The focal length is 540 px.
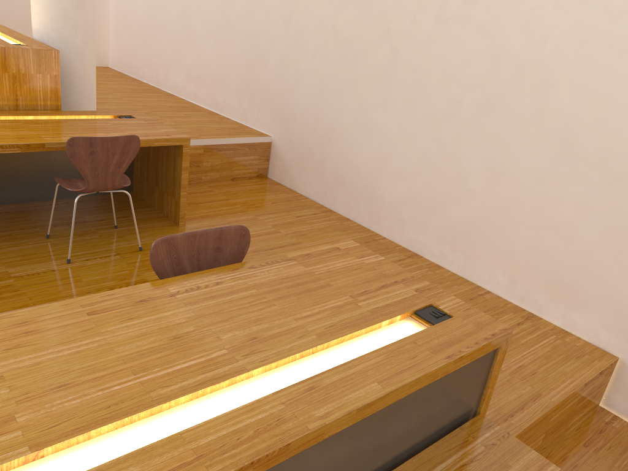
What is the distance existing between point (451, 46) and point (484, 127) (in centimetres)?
55

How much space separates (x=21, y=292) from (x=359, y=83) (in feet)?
8.51

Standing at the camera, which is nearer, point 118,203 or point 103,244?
point 103,244

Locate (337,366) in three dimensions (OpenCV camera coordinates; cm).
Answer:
(6, 34, 141)

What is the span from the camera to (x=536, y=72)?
2.97m

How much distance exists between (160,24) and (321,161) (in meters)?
2.98

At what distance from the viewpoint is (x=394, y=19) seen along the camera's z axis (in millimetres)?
3641

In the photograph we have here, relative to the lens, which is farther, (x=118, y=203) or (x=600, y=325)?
(x=118, y=203)

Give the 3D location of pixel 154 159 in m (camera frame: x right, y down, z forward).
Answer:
(-1.10, -0.52, 3.76)

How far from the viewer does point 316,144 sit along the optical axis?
14.5 ft

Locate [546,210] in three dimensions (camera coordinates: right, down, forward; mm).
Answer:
(1300, -143, 3047)

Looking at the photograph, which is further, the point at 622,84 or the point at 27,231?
the point at 27,231

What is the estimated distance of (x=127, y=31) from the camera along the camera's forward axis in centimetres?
671

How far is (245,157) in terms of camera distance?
4720 millimetres

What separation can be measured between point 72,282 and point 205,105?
3.23 metres

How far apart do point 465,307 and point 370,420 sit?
0.62 meters

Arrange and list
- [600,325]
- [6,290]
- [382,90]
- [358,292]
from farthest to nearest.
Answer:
1. [382,90]
2. [600,325]
3. [6,290]
4. [358,292]

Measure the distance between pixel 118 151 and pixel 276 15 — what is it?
7.47ft

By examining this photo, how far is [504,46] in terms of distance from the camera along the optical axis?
3.09 metres

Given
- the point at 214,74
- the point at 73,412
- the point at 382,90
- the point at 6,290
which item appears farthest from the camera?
the point at 214,74

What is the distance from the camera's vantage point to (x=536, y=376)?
2.59 metres

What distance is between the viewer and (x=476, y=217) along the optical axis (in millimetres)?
3393

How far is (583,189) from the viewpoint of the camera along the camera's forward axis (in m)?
2.88
